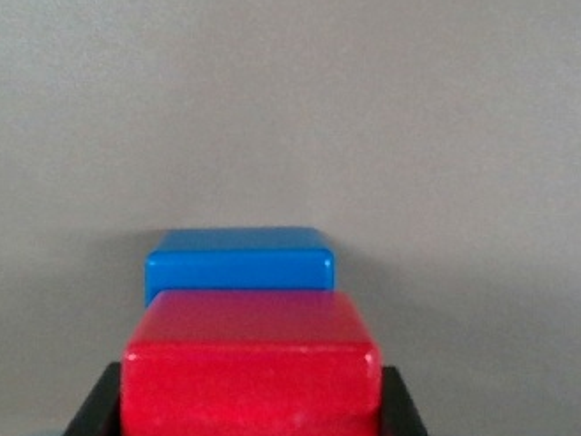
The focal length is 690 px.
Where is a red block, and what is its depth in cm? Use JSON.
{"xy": [251, 389], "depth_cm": 13.3}
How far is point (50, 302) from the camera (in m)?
0.221
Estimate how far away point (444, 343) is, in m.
0.233
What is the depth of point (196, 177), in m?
0.224
